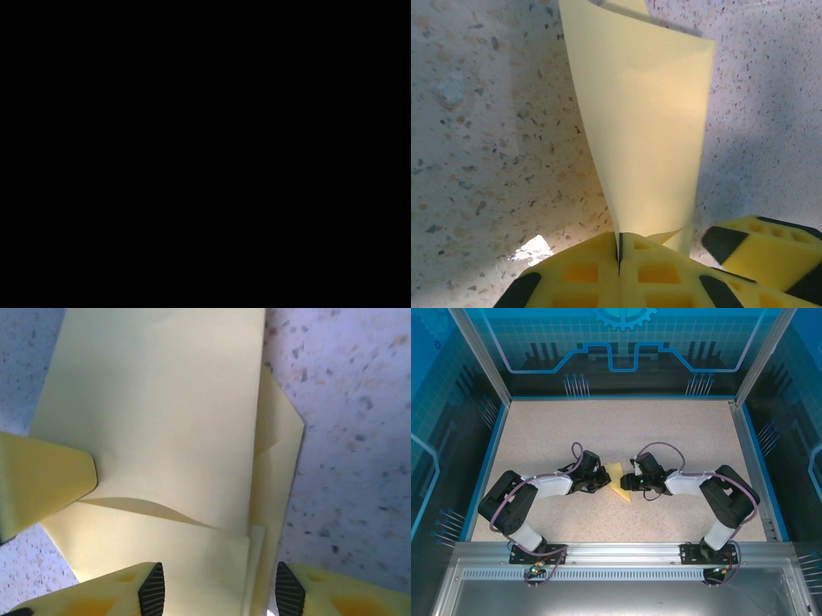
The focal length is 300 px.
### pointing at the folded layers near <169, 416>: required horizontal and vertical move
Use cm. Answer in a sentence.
To face the folded layers near <169, 416> head-on, the hand should translate 2.0 cm left and 3.7 cm up.

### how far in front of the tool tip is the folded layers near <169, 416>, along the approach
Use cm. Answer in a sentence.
Along the gripper's pointing direction, the folded layers near <169, 416> lies ahead of the fingertips by 4.7 cm.

